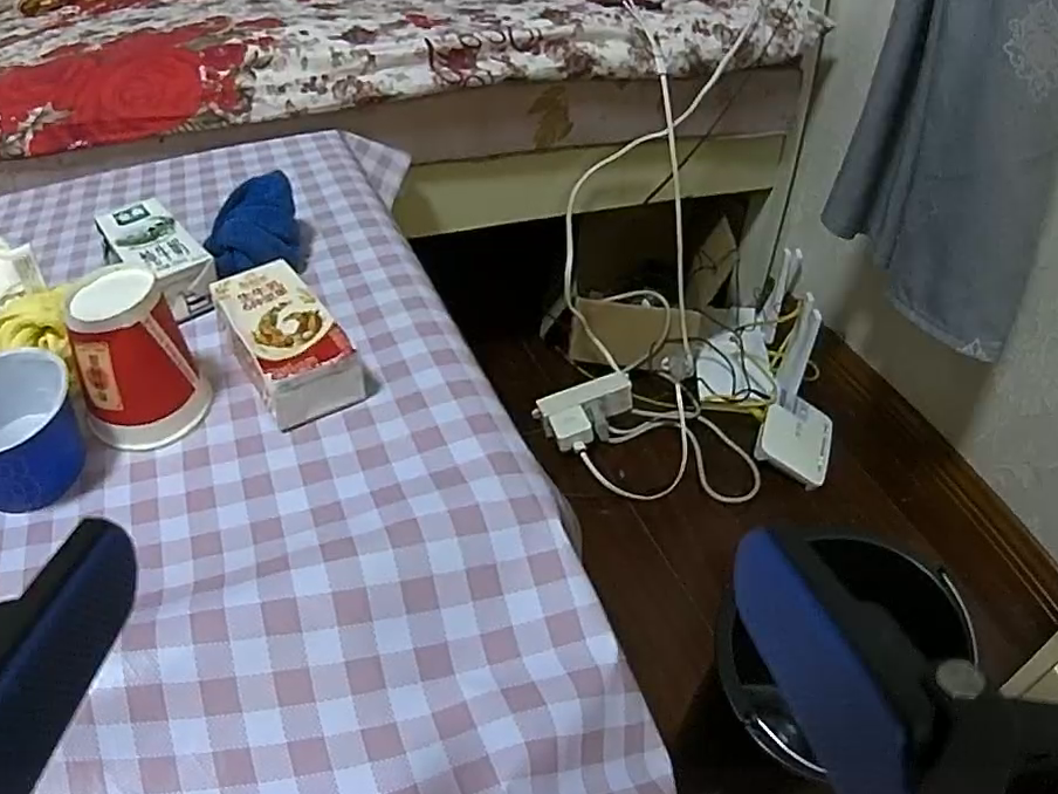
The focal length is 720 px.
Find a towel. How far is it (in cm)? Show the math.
Position in the image: (258, 227)
Endpoints: (210, 233), (296, 218)
Size in the image = √((296 − 210)² + (233 − 218)²) = 87 px
Real size ≈ 6.1 cm
Depth = focal length × real size / size in the image = 720 × 6.1 / 87 = 50.5 cm
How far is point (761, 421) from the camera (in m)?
0.951
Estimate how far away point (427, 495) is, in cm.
32.1
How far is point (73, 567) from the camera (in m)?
0.088
